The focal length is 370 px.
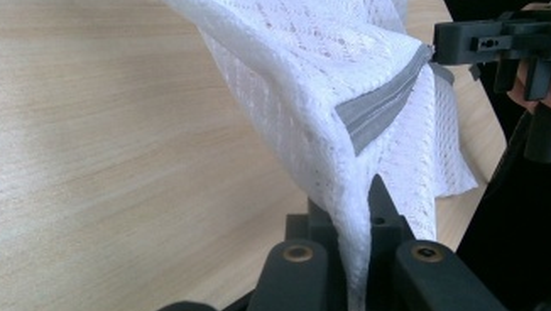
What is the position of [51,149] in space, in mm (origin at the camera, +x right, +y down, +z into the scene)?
(-65, -2, 112)

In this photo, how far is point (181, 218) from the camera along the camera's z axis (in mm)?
131

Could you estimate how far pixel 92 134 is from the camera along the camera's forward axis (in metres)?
0.121

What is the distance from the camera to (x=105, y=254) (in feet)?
0.365

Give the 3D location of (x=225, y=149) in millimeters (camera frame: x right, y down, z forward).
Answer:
(-20, -2, 155)

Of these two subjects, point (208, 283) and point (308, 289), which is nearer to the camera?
point (308, 289)

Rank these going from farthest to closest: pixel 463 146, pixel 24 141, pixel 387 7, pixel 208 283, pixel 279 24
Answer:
pixel 463 146, pixel 387 7, pixel 279 24, pixel 208 283, pixel 24 141

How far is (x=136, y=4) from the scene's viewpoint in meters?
0.149

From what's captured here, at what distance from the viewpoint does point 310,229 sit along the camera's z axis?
8.2 centimetres

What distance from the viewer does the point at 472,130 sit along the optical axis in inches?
15.69

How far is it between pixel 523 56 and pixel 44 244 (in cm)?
24.5

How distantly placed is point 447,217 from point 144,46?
0.252m

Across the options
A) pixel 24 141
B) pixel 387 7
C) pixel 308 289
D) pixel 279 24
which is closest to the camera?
pixel 308 289

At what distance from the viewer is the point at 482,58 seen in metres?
0.212

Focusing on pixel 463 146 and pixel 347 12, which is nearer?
pixel 347 12

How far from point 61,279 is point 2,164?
34 mm

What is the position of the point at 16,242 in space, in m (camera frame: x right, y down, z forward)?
(-0.066, 0.023, 0.099)

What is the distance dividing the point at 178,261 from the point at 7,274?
4.6 cm

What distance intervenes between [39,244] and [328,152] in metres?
0.081

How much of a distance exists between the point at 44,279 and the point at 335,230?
0.078m

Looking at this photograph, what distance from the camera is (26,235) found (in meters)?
0.100

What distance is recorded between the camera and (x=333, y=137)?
8.5cm
